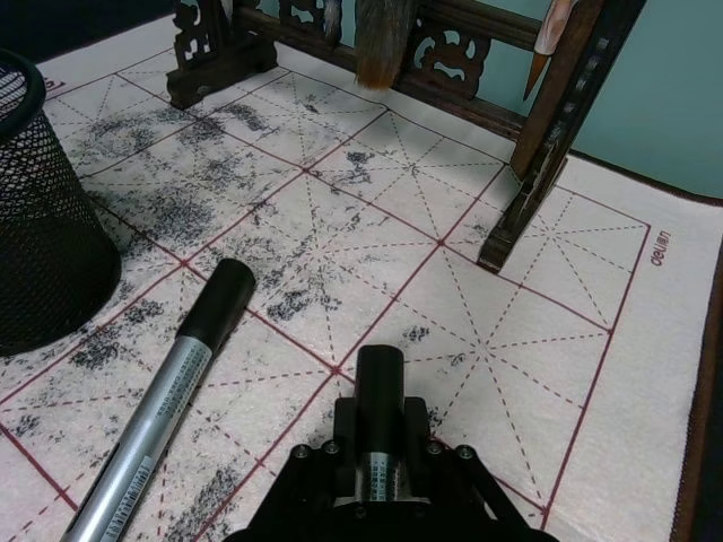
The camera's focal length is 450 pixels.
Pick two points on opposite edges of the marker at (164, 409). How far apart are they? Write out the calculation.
True size ≈ 1.6 cm
Edges: (143, 397), (180, 418)
Apparent size = √((180 - 143)² + (418 - 397)²) = 43 px
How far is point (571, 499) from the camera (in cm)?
16.7
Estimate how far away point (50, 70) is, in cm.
33.9
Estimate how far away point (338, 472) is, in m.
0.138
